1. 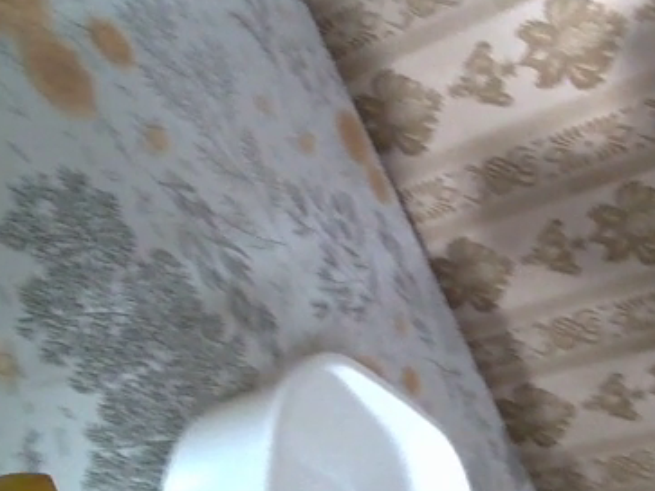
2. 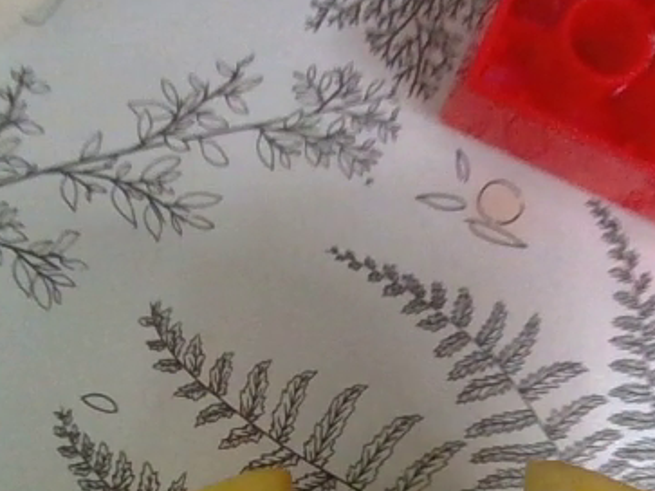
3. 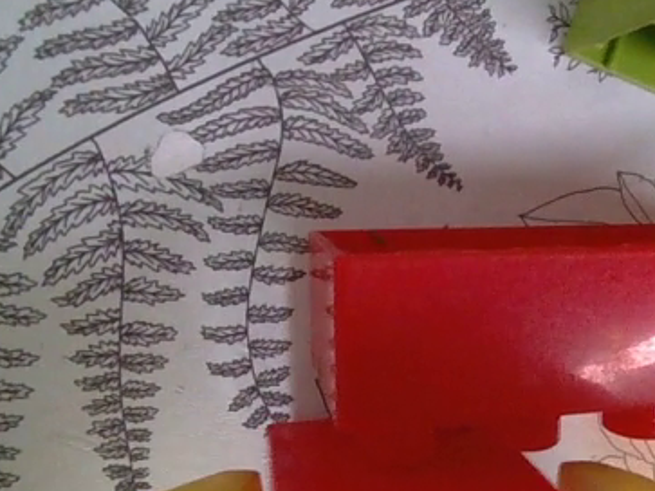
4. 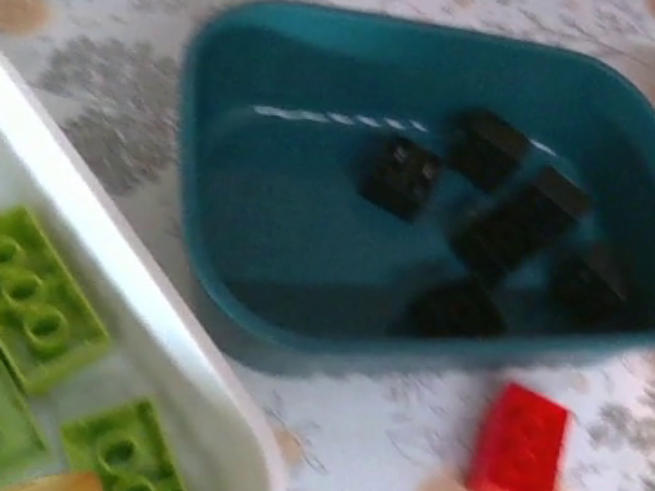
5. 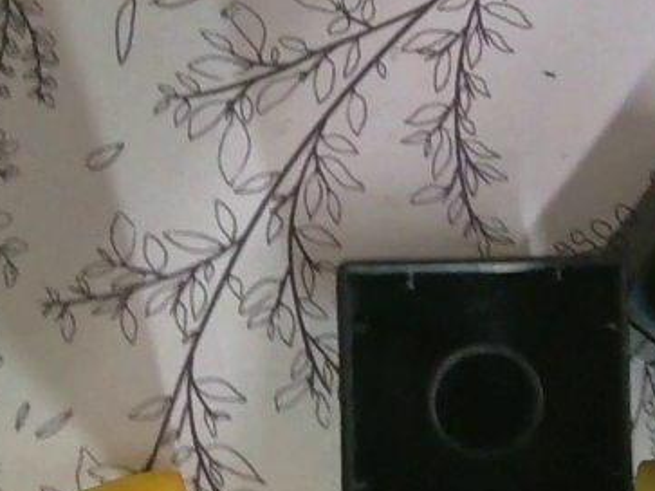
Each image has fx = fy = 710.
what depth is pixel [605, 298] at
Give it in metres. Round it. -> 0.07
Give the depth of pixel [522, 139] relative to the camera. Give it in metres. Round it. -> 0.10
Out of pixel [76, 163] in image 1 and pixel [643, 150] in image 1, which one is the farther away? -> pixel [643, 150] in image 1
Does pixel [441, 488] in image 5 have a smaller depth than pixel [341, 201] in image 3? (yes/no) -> Yes
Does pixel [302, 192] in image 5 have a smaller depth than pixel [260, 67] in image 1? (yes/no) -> Yes
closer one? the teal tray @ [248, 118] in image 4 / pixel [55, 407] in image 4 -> pixel [55, 407] in image 4
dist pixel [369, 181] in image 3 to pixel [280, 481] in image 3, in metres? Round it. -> 0.04
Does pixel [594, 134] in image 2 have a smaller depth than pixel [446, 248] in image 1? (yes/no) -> Yes
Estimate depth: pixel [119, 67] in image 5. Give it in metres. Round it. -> 0.10
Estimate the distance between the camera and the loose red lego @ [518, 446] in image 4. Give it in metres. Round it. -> 0.29
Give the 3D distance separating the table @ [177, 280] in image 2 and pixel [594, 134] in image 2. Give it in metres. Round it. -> 0.06
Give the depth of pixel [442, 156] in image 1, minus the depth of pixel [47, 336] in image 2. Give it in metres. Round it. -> 0.42
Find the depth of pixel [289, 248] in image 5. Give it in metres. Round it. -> 0.10
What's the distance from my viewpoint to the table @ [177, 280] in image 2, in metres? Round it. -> 0.11
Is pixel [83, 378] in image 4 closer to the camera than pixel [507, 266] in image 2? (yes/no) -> No
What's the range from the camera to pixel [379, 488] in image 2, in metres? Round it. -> 0.11
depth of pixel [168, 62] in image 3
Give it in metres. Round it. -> 0.10
